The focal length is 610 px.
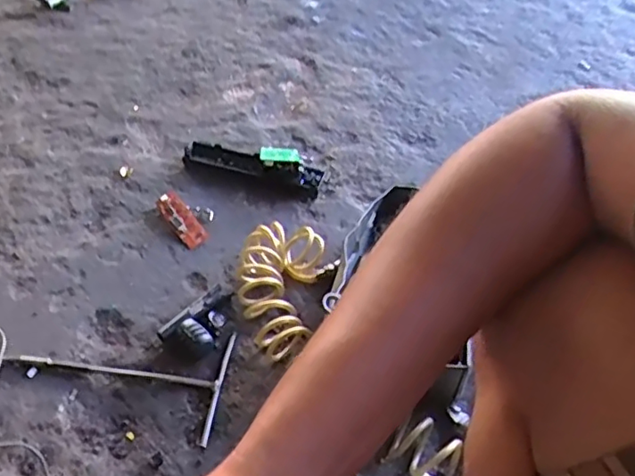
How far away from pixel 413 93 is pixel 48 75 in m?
0.788

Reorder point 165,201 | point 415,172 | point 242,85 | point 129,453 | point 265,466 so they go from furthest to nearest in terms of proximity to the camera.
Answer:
1. point 242,85
2. point 415,172
3. point 165,201
4. point 129,453
5. point 265,466

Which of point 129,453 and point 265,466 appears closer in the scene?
point 265,466

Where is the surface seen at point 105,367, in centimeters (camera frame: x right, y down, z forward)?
(-30.1, 18.4, 84.4)

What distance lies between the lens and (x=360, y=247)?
975 mm

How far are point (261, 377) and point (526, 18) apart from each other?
1.299m

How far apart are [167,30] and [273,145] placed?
1.554ft

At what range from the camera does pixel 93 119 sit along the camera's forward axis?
1.189 metres

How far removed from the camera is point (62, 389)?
81.9 centimetres

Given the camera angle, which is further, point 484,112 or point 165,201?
point 484,112

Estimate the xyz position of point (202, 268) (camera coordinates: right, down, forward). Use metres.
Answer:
(-0.186, 0.050, 0.969)

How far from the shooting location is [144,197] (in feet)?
3.497

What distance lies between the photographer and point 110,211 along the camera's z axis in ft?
3.418

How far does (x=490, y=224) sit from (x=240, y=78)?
3.513ft

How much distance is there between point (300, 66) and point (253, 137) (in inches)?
10.98

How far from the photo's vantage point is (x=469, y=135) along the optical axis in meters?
1.256

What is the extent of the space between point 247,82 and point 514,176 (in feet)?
3.448

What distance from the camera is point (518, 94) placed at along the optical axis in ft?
4.607

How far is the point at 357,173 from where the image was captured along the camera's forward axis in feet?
3.785

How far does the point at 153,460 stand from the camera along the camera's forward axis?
0.756m

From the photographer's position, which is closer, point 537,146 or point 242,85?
point 537,146

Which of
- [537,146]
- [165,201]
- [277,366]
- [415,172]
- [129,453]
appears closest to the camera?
[537,146]

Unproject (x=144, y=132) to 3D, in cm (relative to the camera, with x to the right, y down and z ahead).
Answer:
(-34.3, -21.0, 118.7)
